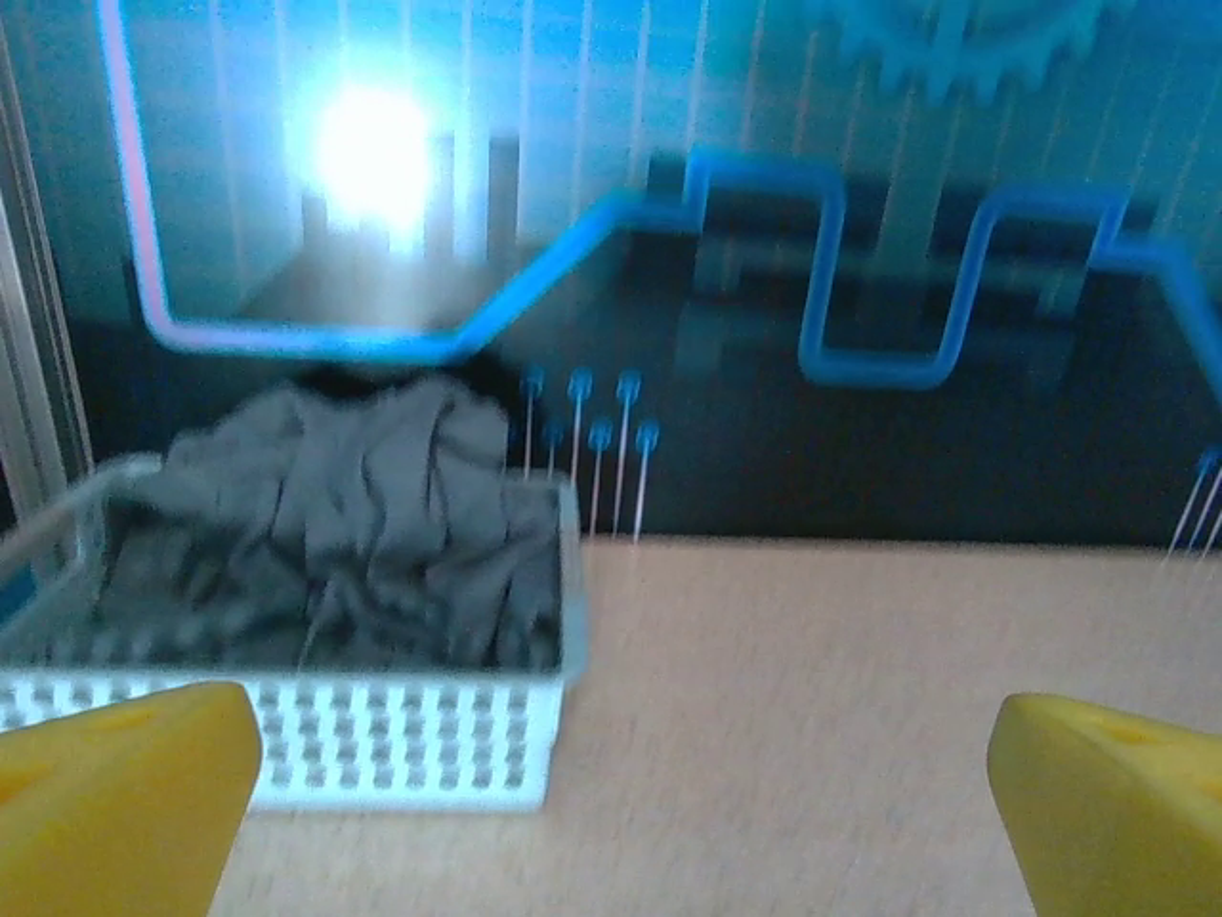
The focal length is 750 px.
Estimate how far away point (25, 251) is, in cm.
47.4
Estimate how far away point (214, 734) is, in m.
0.086
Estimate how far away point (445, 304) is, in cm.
52.8
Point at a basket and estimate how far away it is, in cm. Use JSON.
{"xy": [388, 740], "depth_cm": 32.1}
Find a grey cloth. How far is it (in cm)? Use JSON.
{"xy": [346, 535], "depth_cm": 41.7}
